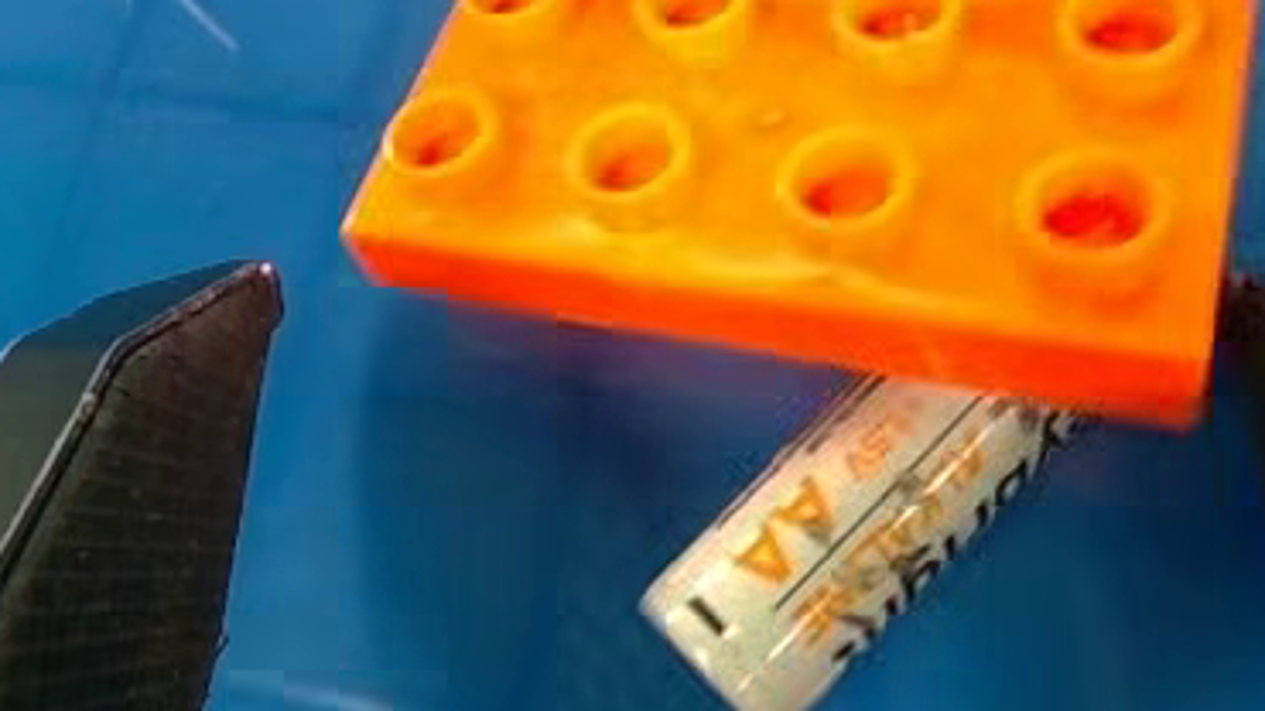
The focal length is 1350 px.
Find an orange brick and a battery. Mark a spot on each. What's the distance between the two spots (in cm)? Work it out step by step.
Orange brick: pixel (904, 165), depth ≈ 8.8 cm
Battery: pixel (825, 548), depth ≈ 9.4 cm
Gap across the image ≈ 2.7 cm
Depth gap = 9.4 − 8.8 = 0.6 cm
Straight-line distance = √(gap across the image² + depth gap²) = √(2.7² + 0.6²) = 2.8 cm
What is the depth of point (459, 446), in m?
0.112
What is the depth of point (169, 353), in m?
0.081
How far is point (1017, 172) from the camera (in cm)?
8.8
